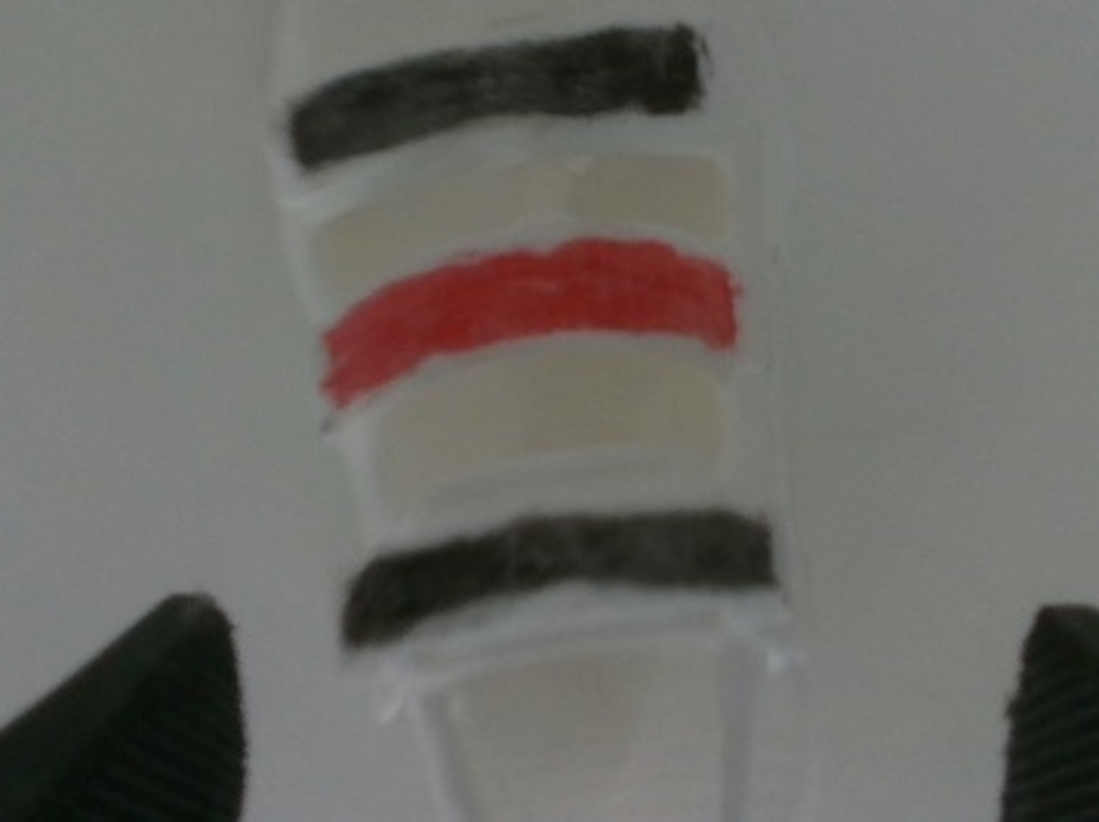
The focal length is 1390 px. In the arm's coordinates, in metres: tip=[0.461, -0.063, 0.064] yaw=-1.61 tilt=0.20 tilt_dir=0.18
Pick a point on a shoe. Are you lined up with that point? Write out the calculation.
Shoe: pixel (534, 364)
Going straight down, the gripper lands at: (613, 567)
Offset right in the image ≈ -0.009 m
Offset up in the image ≈ 0.024 m
Image right, in the arm's axes = (cos(yaw), sin(yaw)) = (cos(-1.61), sin(-1.61)) = (-0.039, -0.999)
Image up, in the arm's axes = (-sin(yaw), cos(yaw)) = (0.999, -0.039)
Move = offset right * image right + offset up * image up = -0.009 * (-0.039, -0.999) + 0.024 * (0.999, -0.039) = (0.024, 0.008) m
Goal = tip + move = (0.461, -0.063) + (0.024, 0.008) = (0.485, -0.055) m
Distance to move = sqrt(0.024^2 + 0.008^2) = 0.025 m
Lined up (within 0.02 m)? 0.025 >= 0.02, so no
